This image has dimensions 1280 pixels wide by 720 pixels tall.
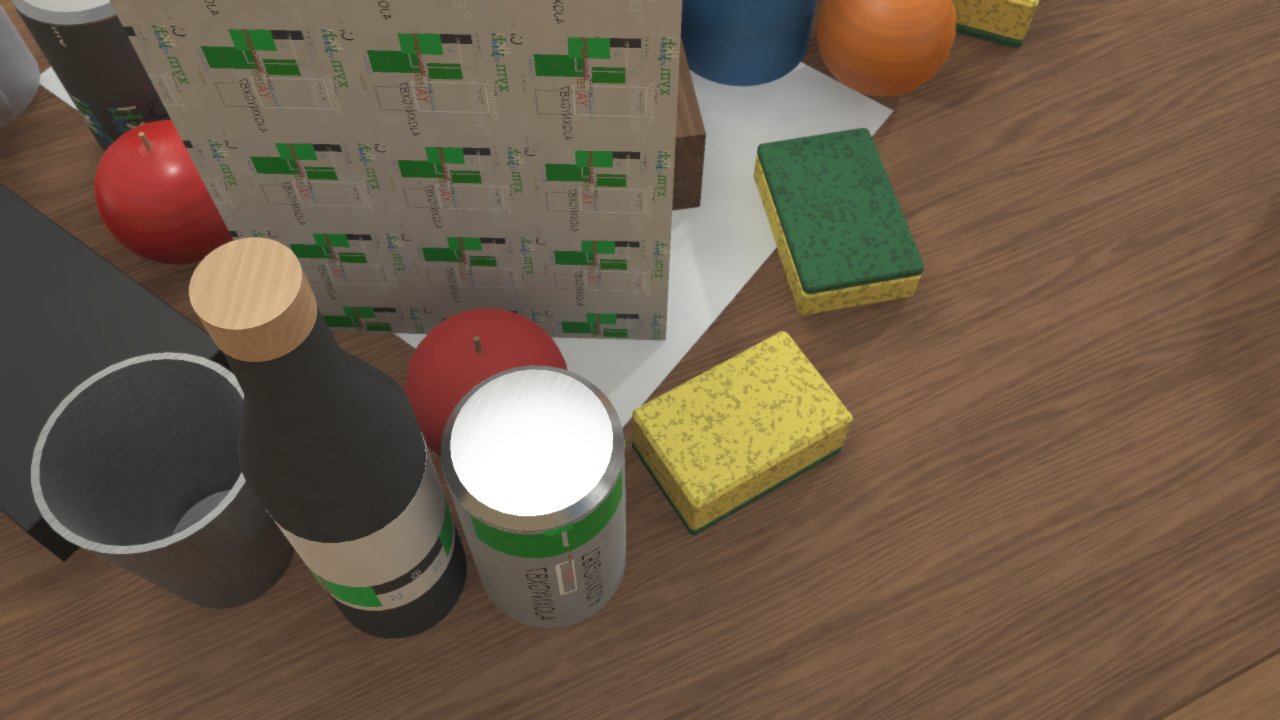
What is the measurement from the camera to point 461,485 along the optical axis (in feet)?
1.284

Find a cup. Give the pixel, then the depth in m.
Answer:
(160, 480), 0.488 m

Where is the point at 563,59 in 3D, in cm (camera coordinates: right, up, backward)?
(-2.7, 10.7, -39.7)

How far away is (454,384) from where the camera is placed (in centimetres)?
47.4

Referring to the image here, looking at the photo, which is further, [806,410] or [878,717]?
[806,410]

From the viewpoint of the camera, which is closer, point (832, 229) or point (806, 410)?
point (806, 410)

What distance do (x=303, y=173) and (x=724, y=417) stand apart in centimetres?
20.7

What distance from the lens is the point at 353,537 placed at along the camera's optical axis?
38.6 cm

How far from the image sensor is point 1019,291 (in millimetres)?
580

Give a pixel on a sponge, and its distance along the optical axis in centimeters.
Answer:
(739, 431), 49.9 centimeters

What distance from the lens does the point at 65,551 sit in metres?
0.499

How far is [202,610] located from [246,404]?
18.8 cm

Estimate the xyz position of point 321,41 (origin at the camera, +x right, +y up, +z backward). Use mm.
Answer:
(-112, 112, -393)

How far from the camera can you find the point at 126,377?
1.448ft

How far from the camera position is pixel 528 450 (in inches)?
15.66

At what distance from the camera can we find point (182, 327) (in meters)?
0.522

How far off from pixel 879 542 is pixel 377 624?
225 mm

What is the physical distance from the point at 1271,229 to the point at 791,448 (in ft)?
1.022
